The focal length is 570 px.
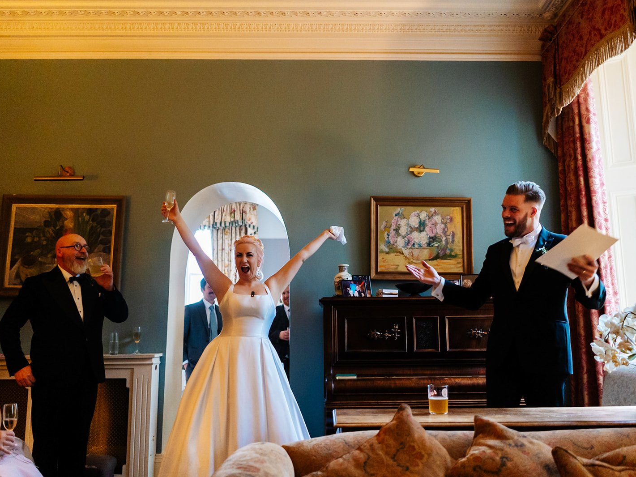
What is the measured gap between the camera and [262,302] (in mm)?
3472

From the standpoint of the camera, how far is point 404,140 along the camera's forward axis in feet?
15.5

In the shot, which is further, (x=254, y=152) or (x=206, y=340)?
(x=206, y=340)

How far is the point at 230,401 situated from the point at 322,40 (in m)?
3.11

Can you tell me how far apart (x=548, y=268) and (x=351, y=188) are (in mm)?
2156

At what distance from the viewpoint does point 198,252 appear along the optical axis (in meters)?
3.56

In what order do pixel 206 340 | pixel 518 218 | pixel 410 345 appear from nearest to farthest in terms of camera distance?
pixel 518 218
pixel 410 345
pixel 206 340

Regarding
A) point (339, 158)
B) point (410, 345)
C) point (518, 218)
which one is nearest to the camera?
point (518, 218)

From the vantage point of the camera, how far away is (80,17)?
478 centimetres

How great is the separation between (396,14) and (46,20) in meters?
2.95

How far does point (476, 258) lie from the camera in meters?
4.56

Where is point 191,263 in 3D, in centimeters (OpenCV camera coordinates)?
(-190, 37, 853)

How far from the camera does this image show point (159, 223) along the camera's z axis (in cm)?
460

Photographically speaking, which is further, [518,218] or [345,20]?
[345,20]

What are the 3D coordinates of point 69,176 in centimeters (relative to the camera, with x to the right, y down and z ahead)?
(-200, -50, 459)

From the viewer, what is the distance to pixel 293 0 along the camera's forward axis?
15.3 ft

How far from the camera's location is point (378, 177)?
467 cm

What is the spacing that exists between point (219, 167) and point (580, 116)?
2887mm

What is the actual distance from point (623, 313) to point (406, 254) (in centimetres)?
226

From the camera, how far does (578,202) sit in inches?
170

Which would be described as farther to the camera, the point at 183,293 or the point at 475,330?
the point at 183,293

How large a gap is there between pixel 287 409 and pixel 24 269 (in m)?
2.56

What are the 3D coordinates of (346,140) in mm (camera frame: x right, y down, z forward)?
(236, -816, 4724)
